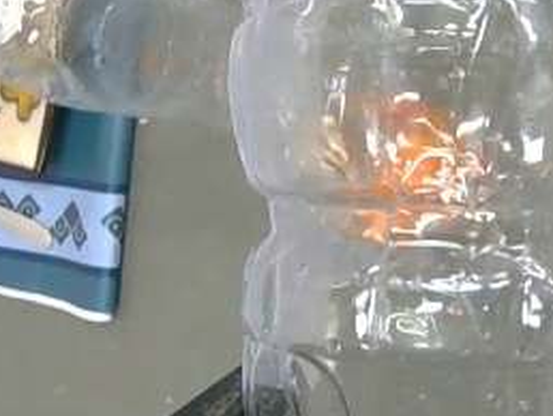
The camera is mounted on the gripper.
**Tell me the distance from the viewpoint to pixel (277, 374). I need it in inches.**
I'd estimate 4.6 in.

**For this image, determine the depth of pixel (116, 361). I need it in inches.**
The depth is 21.4 in.

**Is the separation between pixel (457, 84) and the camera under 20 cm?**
yes

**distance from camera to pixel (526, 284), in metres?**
Looks like 0.106 m.

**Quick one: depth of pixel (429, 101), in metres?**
The camera is 0.107 m from pixel (429, 101).

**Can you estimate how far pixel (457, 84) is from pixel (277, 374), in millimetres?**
Around 47 mm, point to point.

